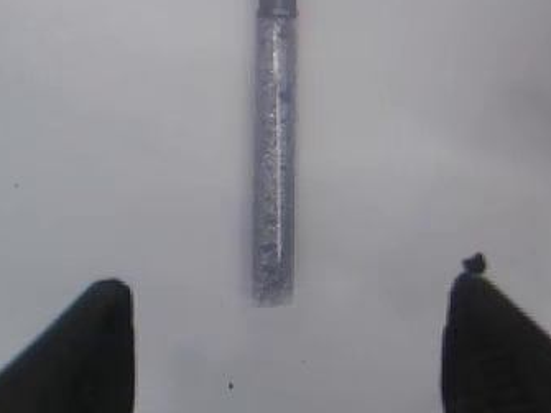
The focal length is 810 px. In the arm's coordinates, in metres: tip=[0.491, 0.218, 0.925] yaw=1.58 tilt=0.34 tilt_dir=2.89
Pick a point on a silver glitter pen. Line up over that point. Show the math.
Silver glitter pen: at (275, 109)
Where the gripper would land: (240, 207)
Error right in the picture ≈ 0.011 m
Error up in the picture ≈ 0.034 m
Picture right, in the arm's axes = (cos(yaw), sin(yaw)) = (cos(1.58), sin(1.58)) = (-0.009, 1.000)
Picture up, in the arm's axes = (-sin(yaw), cos(yaw)) = (-1.000, -0.009)
Move = error right · picture right + error up · picture up = 0.011 · (-0.009, 1.000) + 0.034 · (-1.000, -0.009) = (-0.034, 0.011) m
Target = tip + move = (0.491, 0.218) + (-0.034, 0.011) = (0.457, 0.229) m
Length of the move = √((-0.034)² + 0.011²) = 0.036 m
Lined up before moving (within 0.02 m)? 0.036 ≥ 0.02, so no
